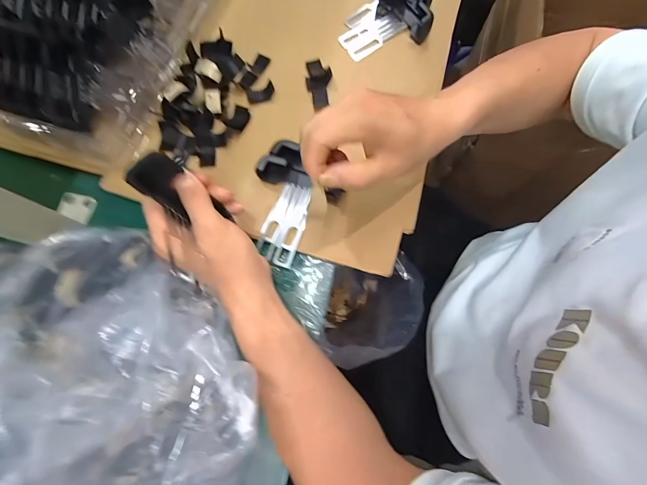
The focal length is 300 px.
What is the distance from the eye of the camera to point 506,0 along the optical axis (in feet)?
2.01

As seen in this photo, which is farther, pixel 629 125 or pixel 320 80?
pixel 320 80

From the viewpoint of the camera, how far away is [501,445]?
23.8cm

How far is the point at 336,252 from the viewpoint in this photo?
1.132ft

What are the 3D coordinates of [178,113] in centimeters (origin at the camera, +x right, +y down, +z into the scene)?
(-18.2, -16.2, 38.0)

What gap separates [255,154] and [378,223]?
175 mm

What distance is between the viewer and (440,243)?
1.734ft

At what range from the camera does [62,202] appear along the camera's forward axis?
369mm

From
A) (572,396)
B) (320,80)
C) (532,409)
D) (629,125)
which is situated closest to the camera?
(572,396)

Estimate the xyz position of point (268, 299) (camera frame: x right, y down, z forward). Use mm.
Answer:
(-50, 52, 275)

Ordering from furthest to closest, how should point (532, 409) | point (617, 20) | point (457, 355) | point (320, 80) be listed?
point (617, 20)
point (320, 80)
point (457, 355)
point (532, 409)

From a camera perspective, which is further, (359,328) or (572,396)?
(359,328)

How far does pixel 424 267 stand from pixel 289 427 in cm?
34.5

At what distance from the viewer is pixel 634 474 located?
0.513ft

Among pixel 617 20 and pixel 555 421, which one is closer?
pixel 555 421

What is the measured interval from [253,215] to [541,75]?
332mm

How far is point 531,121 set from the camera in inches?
13.69

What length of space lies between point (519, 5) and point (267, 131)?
0.57 meters

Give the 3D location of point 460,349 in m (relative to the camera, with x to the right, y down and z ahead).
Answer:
(0.163, 0.127, 0.359)

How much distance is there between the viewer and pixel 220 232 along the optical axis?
0.820ft

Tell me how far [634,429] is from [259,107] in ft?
1.45

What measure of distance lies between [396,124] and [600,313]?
20.5cm

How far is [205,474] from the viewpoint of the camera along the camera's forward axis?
0.607 ft
